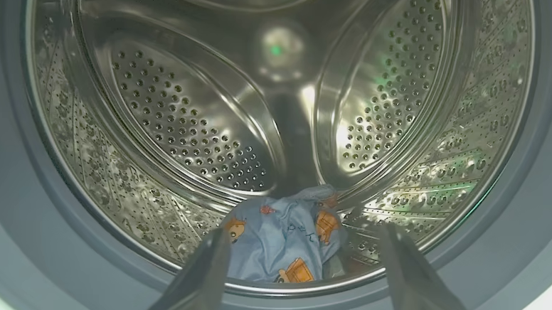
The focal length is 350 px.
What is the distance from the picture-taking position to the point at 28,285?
158 mm

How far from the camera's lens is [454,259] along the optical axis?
0.713 ft

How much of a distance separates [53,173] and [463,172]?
41.4 cm

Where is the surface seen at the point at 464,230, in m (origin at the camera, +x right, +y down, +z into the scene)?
(0.128, 0.052, 0.223)

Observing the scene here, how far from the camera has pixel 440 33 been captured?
0.450 m

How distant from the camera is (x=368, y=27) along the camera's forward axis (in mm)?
448

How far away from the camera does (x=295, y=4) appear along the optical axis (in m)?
0.434

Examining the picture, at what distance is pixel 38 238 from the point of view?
0.168m

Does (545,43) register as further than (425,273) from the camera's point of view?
Yes

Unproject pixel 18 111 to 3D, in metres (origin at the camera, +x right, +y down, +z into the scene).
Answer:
(-0.120, -0.020, 0.174)

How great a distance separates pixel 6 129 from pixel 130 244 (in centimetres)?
10.3

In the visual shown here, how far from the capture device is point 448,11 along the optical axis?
0.440 metres

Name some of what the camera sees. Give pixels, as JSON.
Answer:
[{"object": "drum", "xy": [179, 103]}]

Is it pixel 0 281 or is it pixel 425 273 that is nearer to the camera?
pixel 425 273

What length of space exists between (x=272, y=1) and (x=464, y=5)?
0.243 meters

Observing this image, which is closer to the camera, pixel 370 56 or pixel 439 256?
pixel 439 256

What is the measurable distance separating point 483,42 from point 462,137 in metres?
0.120

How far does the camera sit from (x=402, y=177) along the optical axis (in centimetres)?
49.6
